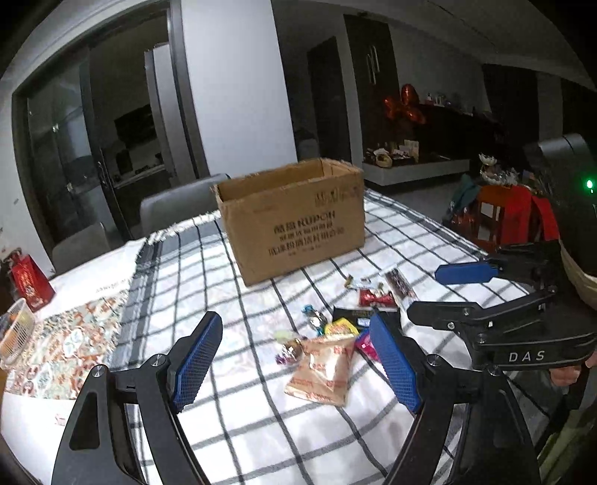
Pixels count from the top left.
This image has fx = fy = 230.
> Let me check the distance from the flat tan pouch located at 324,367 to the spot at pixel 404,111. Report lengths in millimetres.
2874
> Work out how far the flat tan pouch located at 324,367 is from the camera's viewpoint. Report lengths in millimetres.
210
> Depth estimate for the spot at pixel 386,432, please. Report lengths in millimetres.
161
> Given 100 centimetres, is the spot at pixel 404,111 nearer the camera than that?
No.
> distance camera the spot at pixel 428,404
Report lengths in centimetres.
5.3
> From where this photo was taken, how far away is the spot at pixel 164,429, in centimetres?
4.4
